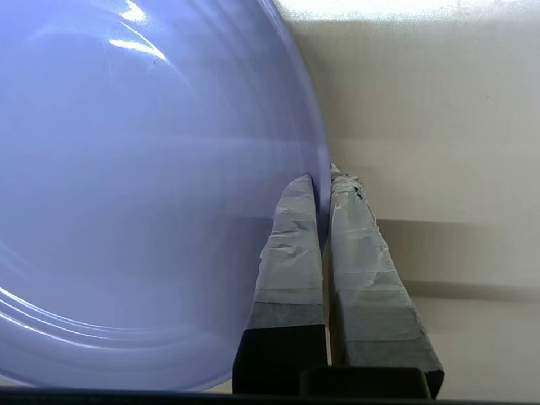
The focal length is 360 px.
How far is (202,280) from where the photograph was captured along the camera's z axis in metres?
0.183

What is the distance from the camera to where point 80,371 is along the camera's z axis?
197 millimetres

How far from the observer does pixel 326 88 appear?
12.6cm

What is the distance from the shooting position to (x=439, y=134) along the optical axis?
12.0 cm

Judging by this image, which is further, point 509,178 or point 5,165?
point 5,165

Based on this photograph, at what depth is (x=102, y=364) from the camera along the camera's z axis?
19.7cm

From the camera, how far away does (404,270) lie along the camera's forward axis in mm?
144

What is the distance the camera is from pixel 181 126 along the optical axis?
0.541 feet

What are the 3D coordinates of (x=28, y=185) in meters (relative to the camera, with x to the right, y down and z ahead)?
(-0.119, -0.008, 0.185)

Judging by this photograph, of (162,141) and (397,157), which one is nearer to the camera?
(397,157)

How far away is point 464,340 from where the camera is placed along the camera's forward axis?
15.1cm

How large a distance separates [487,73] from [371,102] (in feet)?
0.120

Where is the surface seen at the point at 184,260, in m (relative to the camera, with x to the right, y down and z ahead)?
(-0.042, 0.029, 0.184)

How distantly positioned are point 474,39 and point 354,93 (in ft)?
0.129

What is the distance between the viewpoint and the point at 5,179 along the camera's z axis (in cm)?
18.6

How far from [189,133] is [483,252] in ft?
0.431

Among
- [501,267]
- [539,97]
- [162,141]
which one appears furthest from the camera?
[162,141]

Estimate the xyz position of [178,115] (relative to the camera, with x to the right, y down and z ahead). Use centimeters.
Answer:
(-4.0, -3.9, 16.3)

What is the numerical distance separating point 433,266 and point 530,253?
0.116 ft

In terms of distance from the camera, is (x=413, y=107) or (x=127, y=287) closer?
(x=413, y=107)

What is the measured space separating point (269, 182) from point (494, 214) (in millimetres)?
90

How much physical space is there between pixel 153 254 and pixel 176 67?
91 mm

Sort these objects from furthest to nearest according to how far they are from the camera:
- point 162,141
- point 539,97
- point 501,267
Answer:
point 162,141 → point 501,267 → point 539,97
